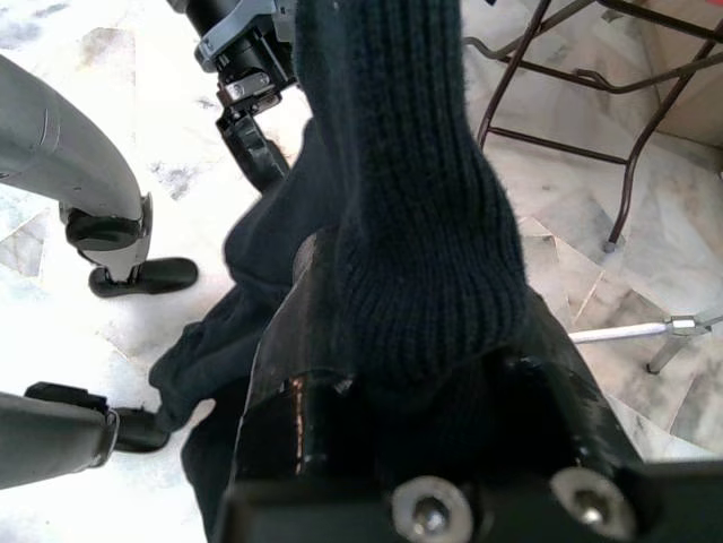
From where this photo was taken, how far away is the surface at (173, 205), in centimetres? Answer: I'd say 94.8 cm.
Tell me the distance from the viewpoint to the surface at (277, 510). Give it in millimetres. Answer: Roughly 56 mm.
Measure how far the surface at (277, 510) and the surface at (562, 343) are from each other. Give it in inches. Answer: ~1.9 in
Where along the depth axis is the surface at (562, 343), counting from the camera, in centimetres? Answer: 7.2 cm.
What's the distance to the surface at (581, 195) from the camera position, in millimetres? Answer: Maybe 1217 mm.
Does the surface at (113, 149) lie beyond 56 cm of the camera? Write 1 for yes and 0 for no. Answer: 0
